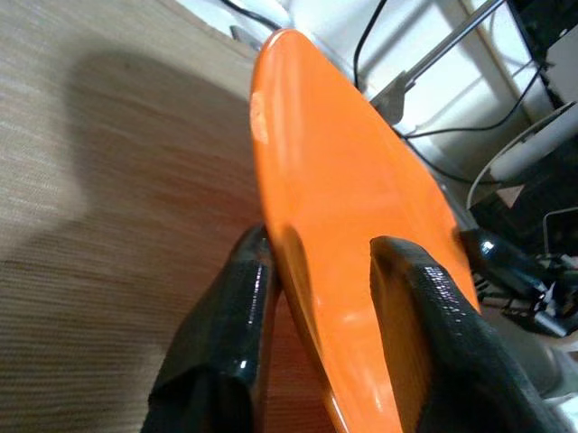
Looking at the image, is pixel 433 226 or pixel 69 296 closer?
pixel 69 296

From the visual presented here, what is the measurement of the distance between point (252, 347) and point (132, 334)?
0.184 feet

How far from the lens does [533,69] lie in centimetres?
58.8

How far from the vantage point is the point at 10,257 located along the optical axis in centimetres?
9.1

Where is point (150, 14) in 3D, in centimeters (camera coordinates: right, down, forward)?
(-9.1, -13.3, 23.3)

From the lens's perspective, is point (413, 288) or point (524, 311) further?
point (524, 311)

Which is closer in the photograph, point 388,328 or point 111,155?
point 388,328

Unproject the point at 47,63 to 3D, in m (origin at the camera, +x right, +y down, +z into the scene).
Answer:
(-0.092, -0.059, 0.137)

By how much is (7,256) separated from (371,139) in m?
0.19

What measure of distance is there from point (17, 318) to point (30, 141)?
0.06 meters

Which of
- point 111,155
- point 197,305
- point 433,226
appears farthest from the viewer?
point 433,226

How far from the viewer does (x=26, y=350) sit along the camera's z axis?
8.3cm

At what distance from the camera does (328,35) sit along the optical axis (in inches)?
18.86

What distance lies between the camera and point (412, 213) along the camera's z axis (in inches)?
9.67

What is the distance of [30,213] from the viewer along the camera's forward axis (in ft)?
0.33

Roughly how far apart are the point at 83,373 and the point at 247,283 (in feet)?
0.17

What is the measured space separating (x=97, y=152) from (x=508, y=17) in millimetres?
578

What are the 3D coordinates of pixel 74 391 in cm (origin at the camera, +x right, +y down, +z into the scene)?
(-5.0, 4.0, 8.5)

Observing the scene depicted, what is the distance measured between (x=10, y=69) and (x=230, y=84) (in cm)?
15.1

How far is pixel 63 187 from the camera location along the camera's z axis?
11.2cm

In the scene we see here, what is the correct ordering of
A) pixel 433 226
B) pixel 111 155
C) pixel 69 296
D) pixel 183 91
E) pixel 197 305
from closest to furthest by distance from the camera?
pixel 197 305 → pixel 69 296 → pixel 111 155 → pixel 183 91 → pixel 433 226

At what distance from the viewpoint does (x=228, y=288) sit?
69 millimetres

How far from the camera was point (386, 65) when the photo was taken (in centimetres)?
53.6
